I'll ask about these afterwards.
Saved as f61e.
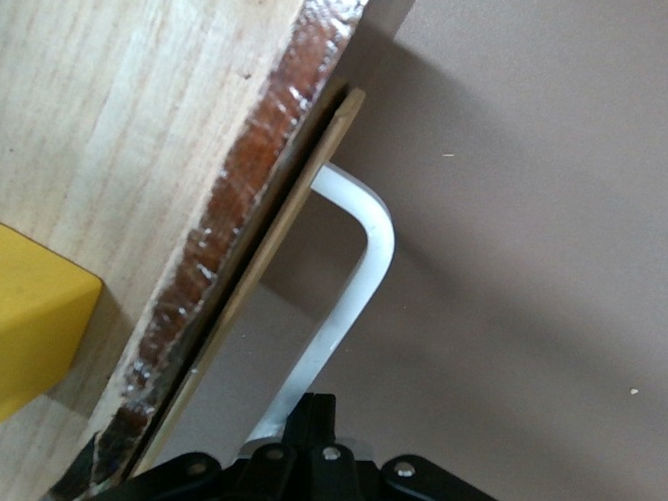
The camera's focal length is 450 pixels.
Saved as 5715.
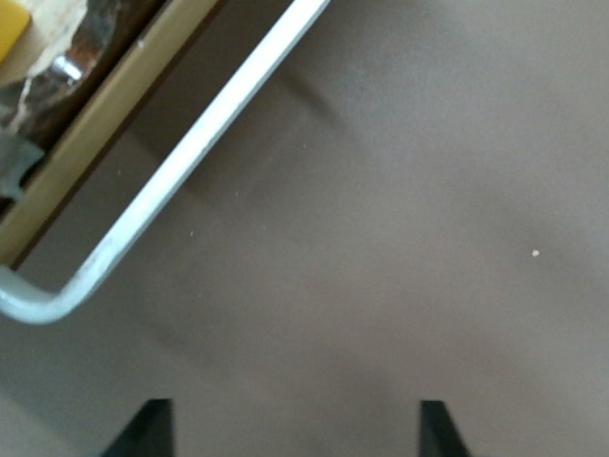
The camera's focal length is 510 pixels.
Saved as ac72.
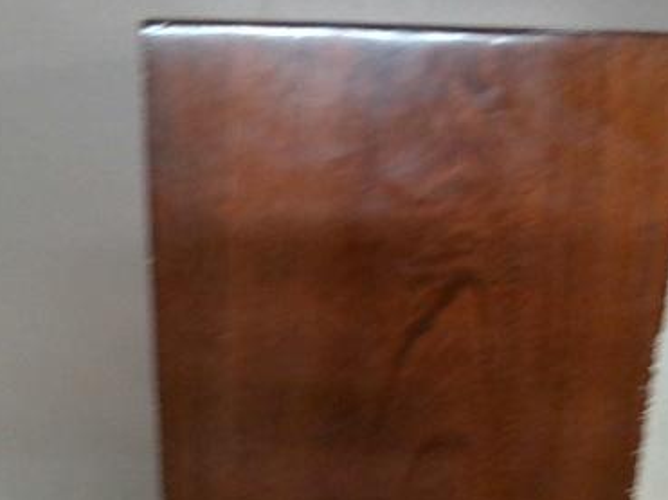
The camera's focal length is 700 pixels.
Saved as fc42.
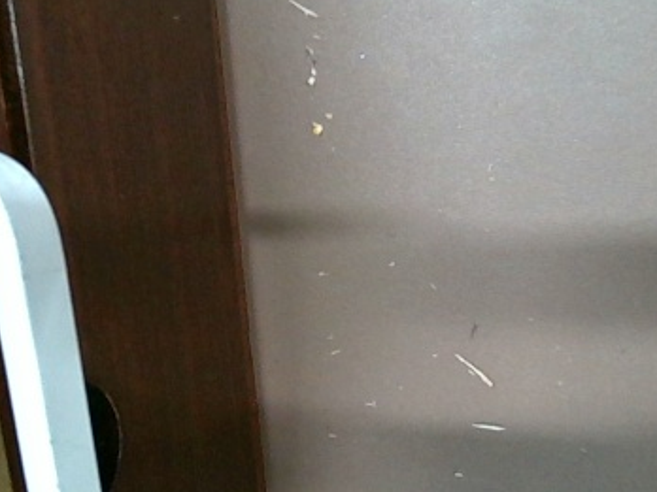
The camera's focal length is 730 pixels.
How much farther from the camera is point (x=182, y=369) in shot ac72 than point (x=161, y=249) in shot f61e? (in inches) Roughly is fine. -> 7in
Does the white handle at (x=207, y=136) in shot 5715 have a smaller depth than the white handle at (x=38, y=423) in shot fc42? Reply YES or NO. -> NO
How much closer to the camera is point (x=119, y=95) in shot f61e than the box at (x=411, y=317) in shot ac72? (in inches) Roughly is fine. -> 8in
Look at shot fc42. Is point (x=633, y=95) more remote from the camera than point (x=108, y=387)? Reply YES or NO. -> YES
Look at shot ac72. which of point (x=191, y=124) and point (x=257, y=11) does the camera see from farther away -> point (x=257, y=11)
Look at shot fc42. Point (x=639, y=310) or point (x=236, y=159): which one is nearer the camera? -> point (x=639, y=310)
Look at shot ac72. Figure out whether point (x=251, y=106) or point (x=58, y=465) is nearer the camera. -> point (x=251, y=106)
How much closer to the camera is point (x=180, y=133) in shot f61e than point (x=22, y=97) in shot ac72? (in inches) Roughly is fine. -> 15in
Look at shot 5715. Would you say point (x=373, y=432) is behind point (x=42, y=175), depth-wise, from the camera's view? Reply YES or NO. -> YES
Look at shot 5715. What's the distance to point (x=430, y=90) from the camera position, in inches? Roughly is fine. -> 11in
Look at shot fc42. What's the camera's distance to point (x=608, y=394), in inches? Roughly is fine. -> 10in
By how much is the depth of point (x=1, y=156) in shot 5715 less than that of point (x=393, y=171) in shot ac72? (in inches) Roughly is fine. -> 8in
